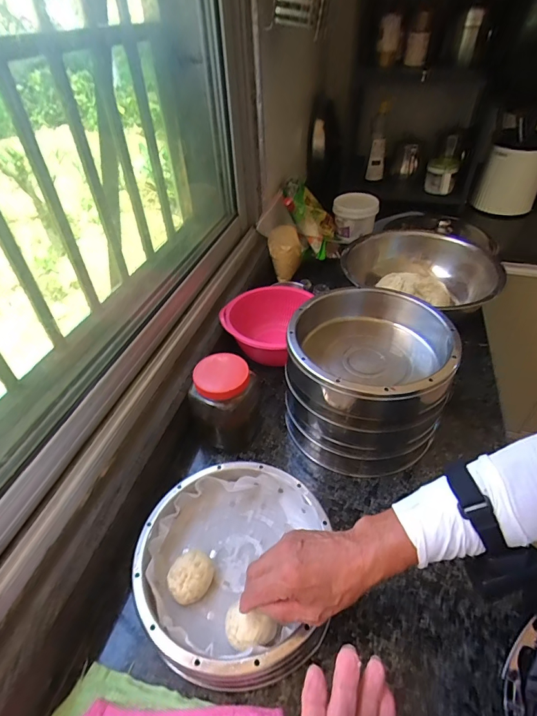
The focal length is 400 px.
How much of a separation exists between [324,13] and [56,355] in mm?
793

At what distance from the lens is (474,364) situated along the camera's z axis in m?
0.77

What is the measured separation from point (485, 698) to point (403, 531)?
8.39 inches

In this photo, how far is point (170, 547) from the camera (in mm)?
515

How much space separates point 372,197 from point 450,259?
312mm

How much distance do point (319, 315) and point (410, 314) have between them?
5.65 inches

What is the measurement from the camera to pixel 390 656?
436 mm

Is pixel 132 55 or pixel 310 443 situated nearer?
pixel 310 443

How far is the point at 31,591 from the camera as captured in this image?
0.42m

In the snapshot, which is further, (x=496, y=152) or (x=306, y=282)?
(x=496, y=152)

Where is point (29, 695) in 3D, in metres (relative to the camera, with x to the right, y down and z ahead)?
(-0.231, 0.327, 0.383)

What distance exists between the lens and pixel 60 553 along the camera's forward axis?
44.7cm

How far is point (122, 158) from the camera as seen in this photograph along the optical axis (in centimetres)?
75.4

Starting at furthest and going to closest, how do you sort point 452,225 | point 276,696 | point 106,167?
point 452,225 → point 106,167 → point 276,696

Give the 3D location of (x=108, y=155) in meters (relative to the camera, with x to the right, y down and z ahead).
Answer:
(-0.303, -0.383, 0.750)

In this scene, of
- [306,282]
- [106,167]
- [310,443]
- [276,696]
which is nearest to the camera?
[276,696]

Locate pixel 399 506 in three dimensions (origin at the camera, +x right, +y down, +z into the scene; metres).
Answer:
(0.131, 0.149, 0.395)

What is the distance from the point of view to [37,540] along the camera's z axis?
17.32 inches

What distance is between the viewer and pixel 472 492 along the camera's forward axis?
1.183 ft

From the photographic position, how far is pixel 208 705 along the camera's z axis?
407mm

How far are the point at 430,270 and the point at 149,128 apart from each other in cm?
70.0

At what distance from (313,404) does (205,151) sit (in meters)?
0.65
